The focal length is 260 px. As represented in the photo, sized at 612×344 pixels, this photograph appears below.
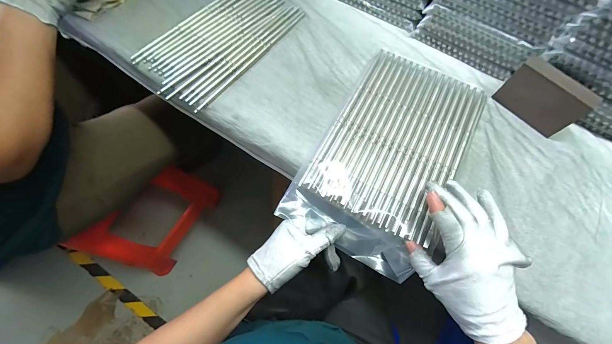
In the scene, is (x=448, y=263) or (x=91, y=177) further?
(x=91, y=177)

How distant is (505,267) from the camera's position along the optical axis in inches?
10.25

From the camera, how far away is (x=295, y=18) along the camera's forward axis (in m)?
0.461

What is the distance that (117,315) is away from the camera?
97.3 centimetres

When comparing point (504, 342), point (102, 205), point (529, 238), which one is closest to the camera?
point (504, 342)

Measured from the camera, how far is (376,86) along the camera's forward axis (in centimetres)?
39.2

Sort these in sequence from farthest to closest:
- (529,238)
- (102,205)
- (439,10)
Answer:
(102,205) > (439,10) > (529,238)

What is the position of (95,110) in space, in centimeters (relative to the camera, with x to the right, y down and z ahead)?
(-53.5, -15.6, 66.5)

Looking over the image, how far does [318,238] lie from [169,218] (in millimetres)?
1000

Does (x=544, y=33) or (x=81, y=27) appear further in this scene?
(x=81, y=27)

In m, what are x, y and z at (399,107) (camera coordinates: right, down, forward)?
(0.136, -0.094, 0.380)

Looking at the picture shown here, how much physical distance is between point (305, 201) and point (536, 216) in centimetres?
29.5

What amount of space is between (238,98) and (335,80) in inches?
6.04

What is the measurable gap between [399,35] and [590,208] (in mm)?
374

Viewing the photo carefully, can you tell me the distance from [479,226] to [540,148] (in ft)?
0.697

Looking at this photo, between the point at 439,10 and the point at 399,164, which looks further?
the point at 439,10

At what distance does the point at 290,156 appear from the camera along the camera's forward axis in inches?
14.14

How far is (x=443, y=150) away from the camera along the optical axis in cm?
35.4

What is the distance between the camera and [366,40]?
44.8 cm

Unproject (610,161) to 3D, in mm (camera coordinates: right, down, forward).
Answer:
(432, -16, 372)

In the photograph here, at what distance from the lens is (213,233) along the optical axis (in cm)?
115.2

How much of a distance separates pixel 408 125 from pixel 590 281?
275 millimetres

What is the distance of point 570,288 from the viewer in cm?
29.9
